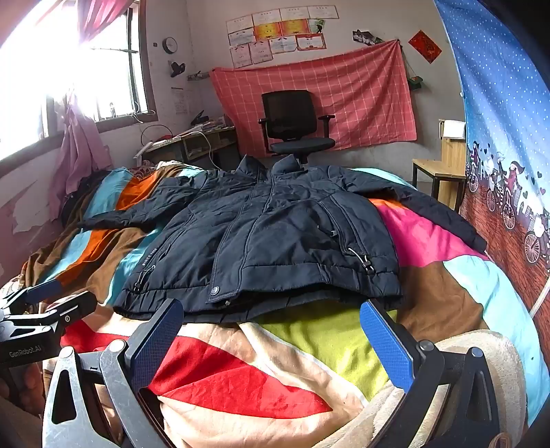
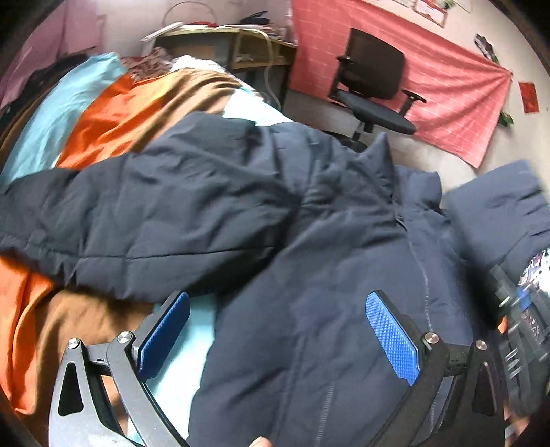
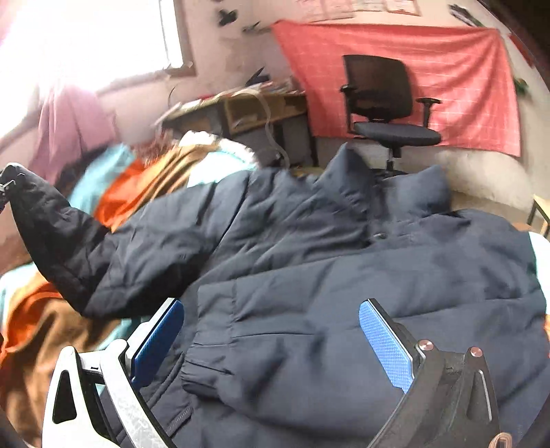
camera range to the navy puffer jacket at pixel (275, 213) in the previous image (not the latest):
19.9 cm.
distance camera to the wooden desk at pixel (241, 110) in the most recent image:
71.6 cm.
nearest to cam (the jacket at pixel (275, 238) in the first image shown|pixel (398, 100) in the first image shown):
The jacket at pixel (275, 238) in the first image shown.
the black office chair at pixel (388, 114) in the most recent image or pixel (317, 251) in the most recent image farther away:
The black office chair at pixel (388, 114) in the most recent image.
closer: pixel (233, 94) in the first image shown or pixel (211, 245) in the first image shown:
Pixel (211, 245) in the first image shown.
